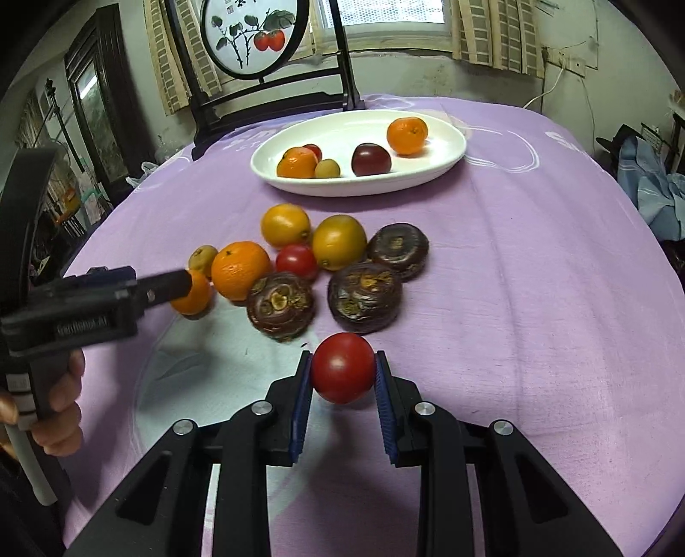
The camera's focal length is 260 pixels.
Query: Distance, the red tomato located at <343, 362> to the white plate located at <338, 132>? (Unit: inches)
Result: around 14.3in
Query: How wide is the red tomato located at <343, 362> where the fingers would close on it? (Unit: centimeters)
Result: around 2.7cm
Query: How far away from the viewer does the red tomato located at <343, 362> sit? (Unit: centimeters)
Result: around 10.4cm
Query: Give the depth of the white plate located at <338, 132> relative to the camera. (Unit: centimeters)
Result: around 34.6cm
